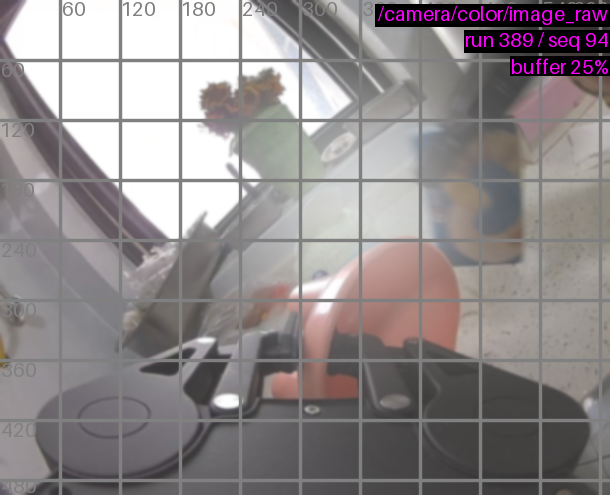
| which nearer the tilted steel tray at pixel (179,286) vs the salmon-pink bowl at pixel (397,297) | salmon-pink bowl |
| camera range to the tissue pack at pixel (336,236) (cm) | 40.1 |
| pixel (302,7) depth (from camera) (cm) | 43.8 |
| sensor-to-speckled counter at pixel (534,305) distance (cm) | 16.7 |
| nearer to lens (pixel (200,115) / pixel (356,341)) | pixel (356,341) |
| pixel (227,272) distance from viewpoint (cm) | 53.6 |
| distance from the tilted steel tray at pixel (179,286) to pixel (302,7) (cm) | 61.7 |
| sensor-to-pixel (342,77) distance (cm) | 53.4 |
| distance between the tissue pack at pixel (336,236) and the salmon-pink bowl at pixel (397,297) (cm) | 22.8 |
